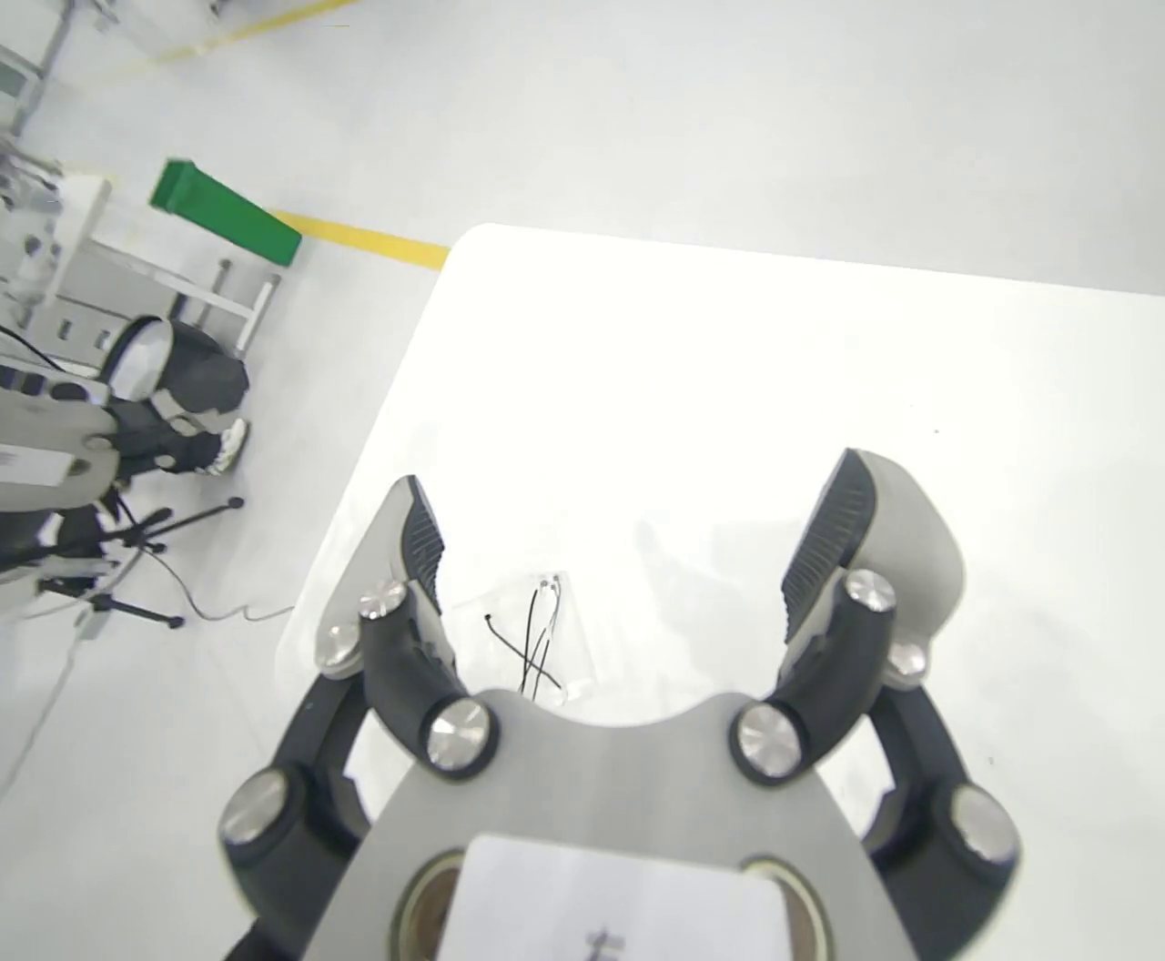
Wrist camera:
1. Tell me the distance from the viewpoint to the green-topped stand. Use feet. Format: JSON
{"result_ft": 6.0}
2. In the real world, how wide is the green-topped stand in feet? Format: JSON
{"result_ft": 0.7}
